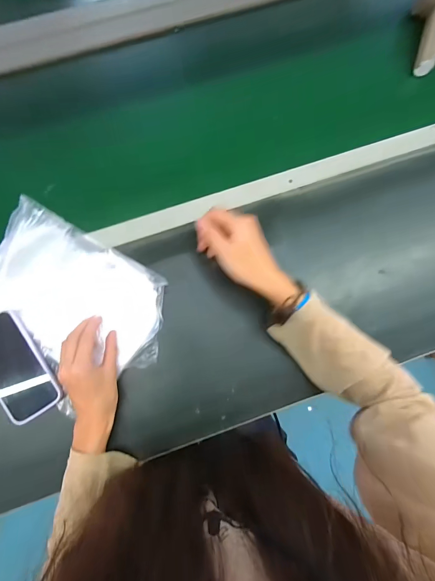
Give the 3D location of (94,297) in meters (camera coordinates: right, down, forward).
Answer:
(-0.191, 0.012, 0.475)

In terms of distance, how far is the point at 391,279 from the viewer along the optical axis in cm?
53.1

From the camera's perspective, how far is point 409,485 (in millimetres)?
304

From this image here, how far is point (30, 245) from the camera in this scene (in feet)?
1.39

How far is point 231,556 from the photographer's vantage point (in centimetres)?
24.9

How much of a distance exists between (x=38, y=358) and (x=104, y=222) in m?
0.66

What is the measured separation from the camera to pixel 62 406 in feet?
1.38

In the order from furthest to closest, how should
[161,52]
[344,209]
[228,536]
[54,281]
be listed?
[161,52]
[344,209]
[54,281]
[228,536]

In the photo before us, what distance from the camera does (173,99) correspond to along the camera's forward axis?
3.177 ft

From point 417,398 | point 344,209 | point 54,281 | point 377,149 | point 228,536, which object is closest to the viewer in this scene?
point 228,536

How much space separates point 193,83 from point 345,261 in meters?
0.77

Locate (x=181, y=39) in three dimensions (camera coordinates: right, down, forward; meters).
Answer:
(-0.105, -0.681, 0.899)

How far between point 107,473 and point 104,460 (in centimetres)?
1.6

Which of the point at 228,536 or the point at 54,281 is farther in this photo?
the point at 54,281

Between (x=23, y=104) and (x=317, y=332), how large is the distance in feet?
2.78

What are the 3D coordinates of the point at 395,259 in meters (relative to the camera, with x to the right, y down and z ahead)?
(0.275, -0.046, 0.532)

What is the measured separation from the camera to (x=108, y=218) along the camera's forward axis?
0.99m

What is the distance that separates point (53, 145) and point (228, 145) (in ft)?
1.67

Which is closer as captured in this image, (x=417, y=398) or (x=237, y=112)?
(x=417, y=398)

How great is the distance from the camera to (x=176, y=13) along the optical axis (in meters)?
0.86

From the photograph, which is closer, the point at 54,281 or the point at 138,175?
the point at 54,281

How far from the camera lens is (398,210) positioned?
0.52 metres

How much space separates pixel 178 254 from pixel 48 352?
24.6cm
